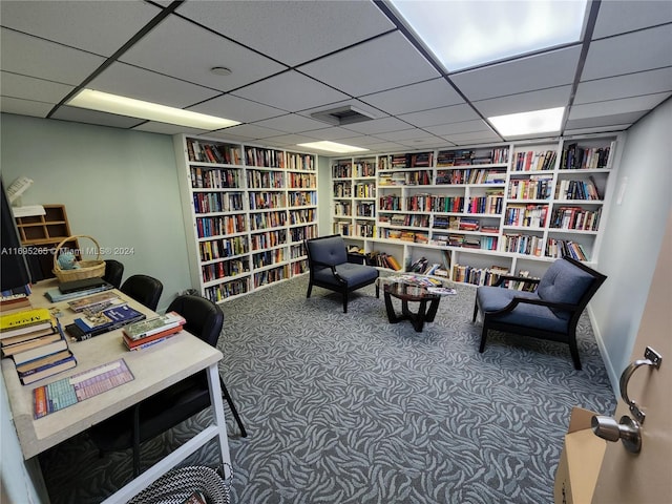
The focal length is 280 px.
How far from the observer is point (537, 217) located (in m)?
3.73

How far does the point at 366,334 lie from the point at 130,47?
2.77 metres

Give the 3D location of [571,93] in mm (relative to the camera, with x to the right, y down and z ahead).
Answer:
(1635, -1096, 1928)

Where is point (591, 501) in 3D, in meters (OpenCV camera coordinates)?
(0.84, 0.82, 0.91)

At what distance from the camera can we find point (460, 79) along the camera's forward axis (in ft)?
5.50

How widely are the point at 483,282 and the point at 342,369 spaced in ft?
9.44

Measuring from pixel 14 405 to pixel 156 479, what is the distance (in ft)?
2.17

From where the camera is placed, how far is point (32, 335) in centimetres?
133

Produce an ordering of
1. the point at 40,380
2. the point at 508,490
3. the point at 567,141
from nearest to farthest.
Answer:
1. the point at 40,380
2. the point at 508,490
3. the point at 567,141

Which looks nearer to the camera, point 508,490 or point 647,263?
point 508,490

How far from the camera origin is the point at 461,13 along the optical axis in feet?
3.69

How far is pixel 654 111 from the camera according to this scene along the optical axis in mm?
2283

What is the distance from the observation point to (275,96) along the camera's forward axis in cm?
199

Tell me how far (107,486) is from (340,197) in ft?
15.9

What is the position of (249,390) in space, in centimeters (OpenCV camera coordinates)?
(-66, 105, 212)

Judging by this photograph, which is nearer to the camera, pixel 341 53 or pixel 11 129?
pixel 341 53

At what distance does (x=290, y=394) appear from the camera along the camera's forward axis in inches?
82.0

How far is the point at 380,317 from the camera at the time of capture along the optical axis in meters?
3.30

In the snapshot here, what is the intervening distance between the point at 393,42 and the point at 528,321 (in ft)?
7.77

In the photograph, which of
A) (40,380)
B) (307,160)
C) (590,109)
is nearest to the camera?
(40,380)

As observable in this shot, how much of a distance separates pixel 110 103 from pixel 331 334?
2.80 m

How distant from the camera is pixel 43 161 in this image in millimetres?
2498

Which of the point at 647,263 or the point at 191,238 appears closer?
the point at 647,263
